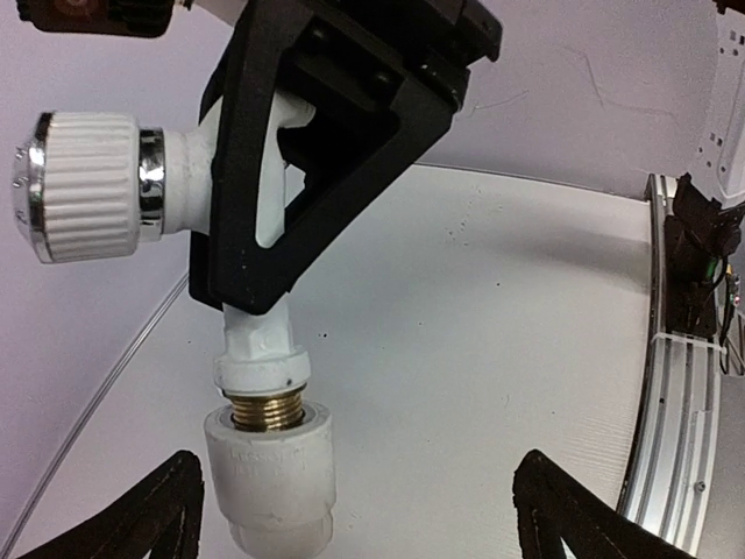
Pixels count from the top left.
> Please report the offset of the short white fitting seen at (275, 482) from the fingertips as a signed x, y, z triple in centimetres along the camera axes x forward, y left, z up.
[-0.4, 2.3, -0.2]
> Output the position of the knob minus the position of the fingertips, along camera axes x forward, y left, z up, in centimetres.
[-2.5, 5.8, 7.3]
